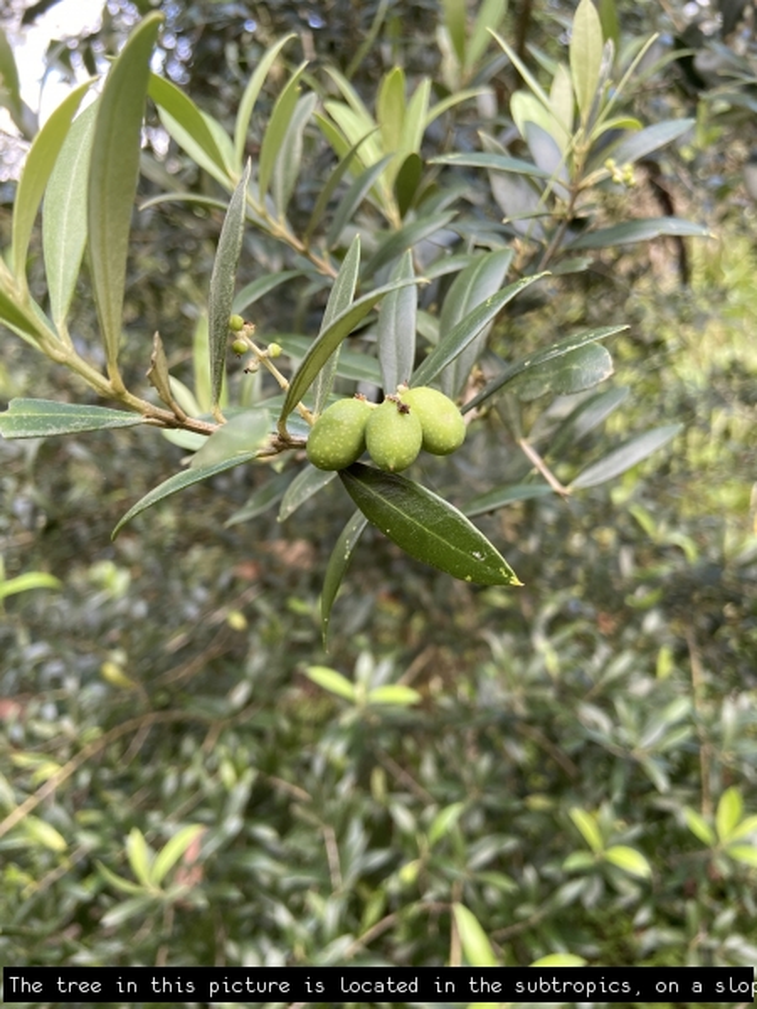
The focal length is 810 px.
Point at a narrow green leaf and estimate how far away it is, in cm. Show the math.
Pixel: (118, 175)
Opposite edges: (108, 364), (152, 14)
Apparent size = √((152 − 108)² + (364 − 14)²) = 353 px
Actual size ≈ 7.7 cm
Distance = focal length × actual size ÷ apparent size = 810 × 7.7 ÷ 353 = 17.7 cm
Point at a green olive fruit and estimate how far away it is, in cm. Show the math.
Pixel: (394, 436)
Opposite edges: (392, 399), (394, 471)
Apparent size = √((394 − 392)² + (471 − 399)²) = 72 px
Actual size ≈ 1.6 cm
Distance = focal length × actual size ÷ apparent size = 810 × 1.6 ÷ 72 = 18.0 cm
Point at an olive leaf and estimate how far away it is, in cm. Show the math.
Pixel: (426, 525)
Opposite edges: (342, 470), (518, 584)
Apparent size = √((518 − 342)² + (584 − 470)²) = 210 px
Actual size ≈ 5.1 cm
Distance = focal length × actual size ÷ apparent size = 810 × 5.1 ÷ 210 = 19.7 cm
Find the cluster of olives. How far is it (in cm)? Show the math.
Pixel: (386, 429)
Opposite edges: (308, 441), (461, 417)
Apparent size = √((461 − 308)² + (441 − 417)²) = 155 px
Actual size ≈ 3.6 cm
Distance = focal length × actual size ÷ apparent size = 810 × 3.6 ÷ 155 = 18.8 cm
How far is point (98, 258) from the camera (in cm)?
18.5
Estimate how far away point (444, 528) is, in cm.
19.2
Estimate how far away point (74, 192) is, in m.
0.22
